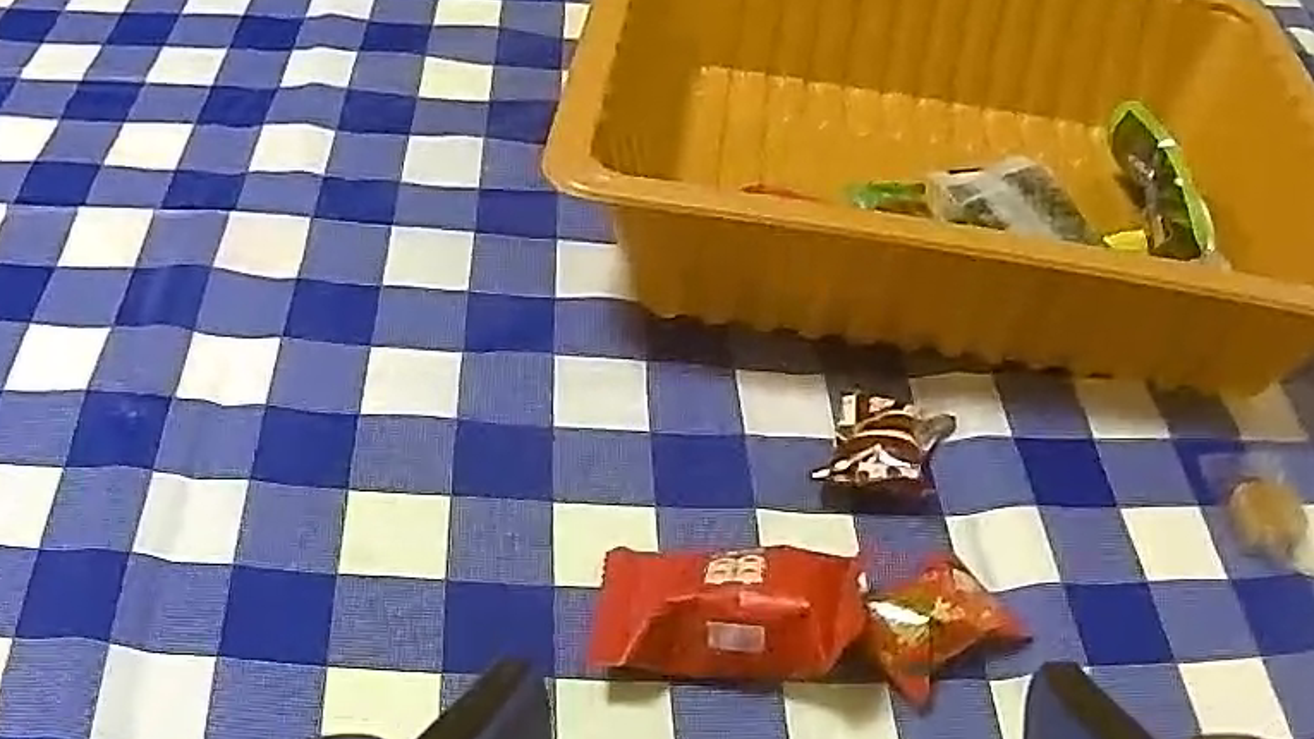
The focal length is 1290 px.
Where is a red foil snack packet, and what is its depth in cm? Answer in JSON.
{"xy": [729, 612], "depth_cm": 29.1}
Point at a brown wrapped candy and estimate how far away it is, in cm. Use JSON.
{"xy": [883, 444], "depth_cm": 36.3}
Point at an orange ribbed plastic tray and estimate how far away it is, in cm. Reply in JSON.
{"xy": [1241, 11], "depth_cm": 50.1}
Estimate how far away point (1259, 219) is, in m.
0.466
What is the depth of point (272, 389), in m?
0.344
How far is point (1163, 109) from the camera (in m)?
0.526
